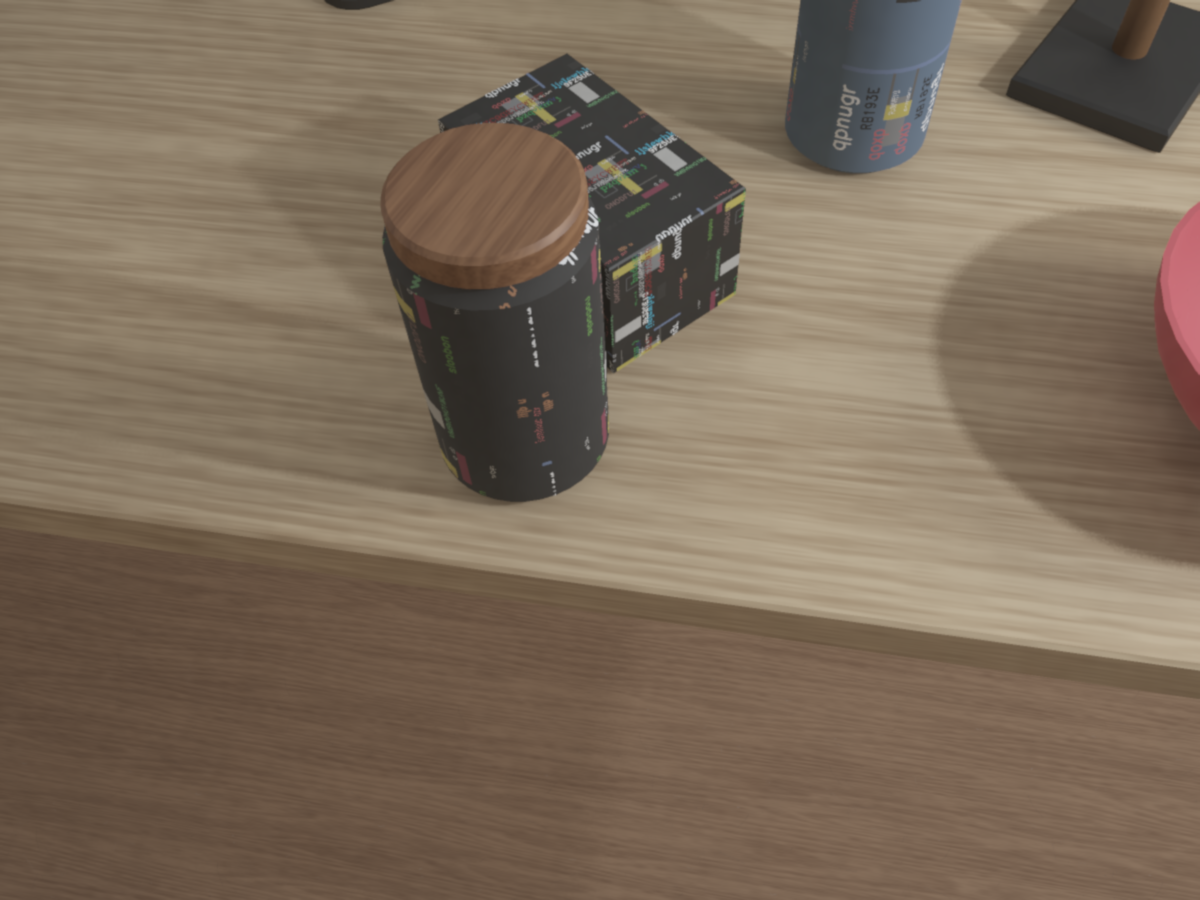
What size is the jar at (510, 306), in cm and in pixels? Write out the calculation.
True span ≈ 15.8 cm
Endpoints: (459, 127), (563, 491)
Span in pixels = sqrt((563 - 459)^2 + (491 - 127)^2) = 379 px
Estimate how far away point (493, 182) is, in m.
0.36
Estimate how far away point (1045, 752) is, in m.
1.22
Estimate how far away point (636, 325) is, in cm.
48.8
